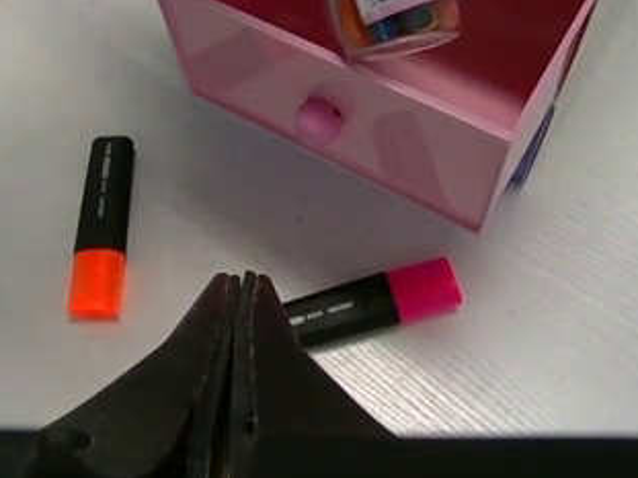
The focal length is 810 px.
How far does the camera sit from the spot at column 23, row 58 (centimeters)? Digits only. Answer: 48.7
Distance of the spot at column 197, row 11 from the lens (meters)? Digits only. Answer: 0.304
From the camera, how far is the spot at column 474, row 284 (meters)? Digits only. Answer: 0.413
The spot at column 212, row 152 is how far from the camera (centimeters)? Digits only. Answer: 45.2
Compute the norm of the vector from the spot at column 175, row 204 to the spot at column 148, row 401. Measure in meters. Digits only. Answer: 0.358
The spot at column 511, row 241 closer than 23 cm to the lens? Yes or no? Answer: no
